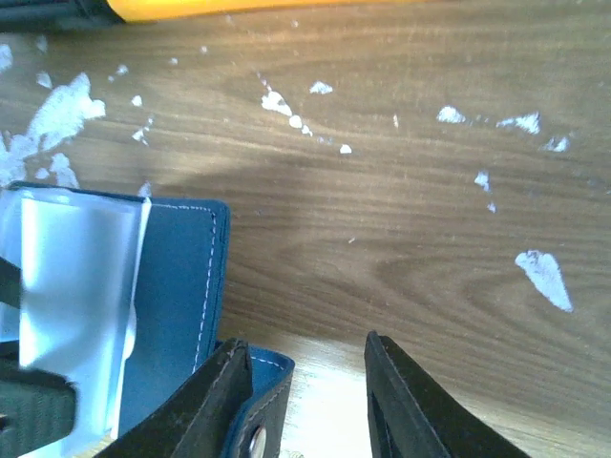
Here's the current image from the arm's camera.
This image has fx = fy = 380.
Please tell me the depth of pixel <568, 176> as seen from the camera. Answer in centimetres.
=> ~12.1 cm.
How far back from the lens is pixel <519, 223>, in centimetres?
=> ~12.4 cm.
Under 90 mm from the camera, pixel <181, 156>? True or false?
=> False.
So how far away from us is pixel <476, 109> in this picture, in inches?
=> ~5.1 in.
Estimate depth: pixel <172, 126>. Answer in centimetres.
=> ~16.3 cm.
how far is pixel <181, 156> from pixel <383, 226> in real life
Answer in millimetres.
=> ~91 mm.
